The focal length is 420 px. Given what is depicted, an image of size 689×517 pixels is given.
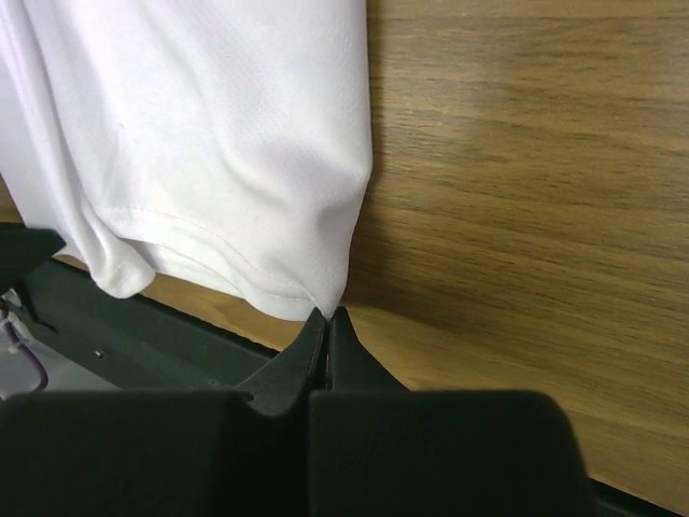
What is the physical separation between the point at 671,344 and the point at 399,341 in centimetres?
8.3

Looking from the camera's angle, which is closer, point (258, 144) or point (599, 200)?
point (599, 200)

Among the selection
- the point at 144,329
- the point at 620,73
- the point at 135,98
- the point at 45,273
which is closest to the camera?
the point at 620,73

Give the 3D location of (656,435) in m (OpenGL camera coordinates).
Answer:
(0.094, -0.053, -0.127)

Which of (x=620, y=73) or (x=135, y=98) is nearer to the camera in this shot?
(x=620, y=73)

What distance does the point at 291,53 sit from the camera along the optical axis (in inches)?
4.42

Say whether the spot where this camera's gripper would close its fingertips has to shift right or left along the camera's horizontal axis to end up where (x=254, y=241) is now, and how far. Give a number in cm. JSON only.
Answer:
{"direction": "left", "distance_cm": 2.8}

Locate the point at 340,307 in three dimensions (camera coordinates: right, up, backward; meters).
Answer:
(-0.002, -0.016, -0.145)

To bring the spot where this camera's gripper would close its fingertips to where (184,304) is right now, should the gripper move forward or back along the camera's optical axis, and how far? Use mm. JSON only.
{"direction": "forward", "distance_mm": 80}

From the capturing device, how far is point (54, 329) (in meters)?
0.37

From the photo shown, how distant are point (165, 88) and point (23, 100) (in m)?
0.08

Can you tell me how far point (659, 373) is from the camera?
0.381 feet

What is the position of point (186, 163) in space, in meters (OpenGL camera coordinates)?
(-0.060, 0.037, -0.158)

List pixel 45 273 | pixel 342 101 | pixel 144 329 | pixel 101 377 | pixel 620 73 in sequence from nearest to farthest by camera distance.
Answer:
pixel 620 73, pixel 342 101, pixel 144 329, pixel 45 273, pixel 101 377

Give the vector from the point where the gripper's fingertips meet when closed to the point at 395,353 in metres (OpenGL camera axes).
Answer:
(0.025, -0.017, -0.017)

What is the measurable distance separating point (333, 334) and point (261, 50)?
0.08m

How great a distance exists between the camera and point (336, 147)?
0.12 metres

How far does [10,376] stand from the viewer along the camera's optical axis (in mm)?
497

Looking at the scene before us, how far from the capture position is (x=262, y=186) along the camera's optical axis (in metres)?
0.14

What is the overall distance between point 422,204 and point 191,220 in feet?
0.33

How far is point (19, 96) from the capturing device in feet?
0.57

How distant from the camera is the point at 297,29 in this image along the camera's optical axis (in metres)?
0.11

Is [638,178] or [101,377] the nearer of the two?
[638,178]

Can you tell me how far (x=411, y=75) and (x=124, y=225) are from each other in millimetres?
147

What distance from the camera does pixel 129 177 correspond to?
0.18 m

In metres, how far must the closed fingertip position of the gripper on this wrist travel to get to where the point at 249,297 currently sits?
0.04
